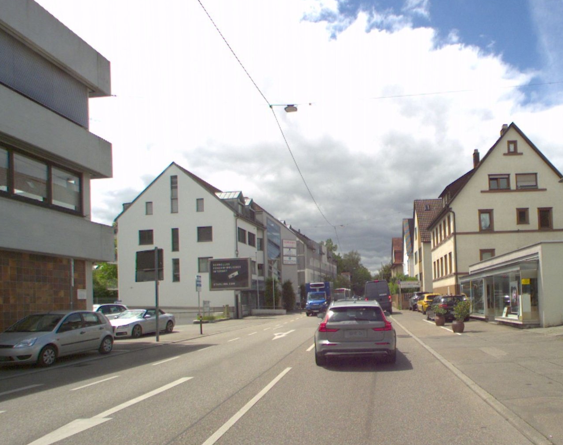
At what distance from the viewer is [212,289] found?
39.3 meters

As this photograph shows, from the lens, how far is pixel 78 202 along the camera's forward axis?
19.7 meters

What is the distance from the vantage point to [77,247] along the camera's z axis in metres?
18.2

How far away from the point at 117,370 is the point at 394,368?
669cm

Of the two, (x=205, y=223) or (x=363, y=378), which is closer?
(x=363, y=378)

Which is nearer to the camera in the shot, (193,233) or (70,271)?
(70,271)

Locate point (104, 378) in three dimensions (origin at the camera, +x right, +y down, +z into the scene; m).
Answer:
(-3.67, 3.31, 9.45)

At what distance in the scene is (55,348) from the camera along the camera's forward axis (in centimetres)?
1248

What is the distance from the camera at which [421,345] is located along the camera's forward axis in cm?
1205

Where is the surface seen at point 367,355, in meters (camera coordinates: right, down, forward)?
(1.87, 2.83, 8.77)

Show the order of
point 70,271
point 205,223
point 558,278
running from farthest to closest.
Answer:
point 205,223, point 70,271, point 558,278

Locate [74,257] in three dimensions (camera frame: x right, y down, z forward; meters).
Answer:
(-7.70, 1.46, 18.00)

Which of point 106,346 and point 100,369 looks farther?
point 106,346

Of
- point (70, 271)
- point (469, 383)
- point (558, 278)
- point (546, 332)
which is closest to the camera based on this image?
point (469, 383)

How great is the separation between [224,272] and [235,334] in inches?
735

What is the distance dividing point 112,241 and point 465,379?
1703cm

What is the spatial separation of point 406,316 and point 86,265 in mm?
19433

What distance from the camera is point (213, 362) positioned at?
1047 cm

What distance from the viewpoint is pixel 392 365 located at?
892 cm

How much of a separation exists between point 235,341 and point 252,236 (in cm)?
3549

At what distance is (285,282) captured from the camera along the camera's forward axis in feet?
173

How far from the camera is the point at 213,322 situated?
32.3 m

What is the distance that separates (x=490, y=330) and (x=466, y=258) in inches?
596
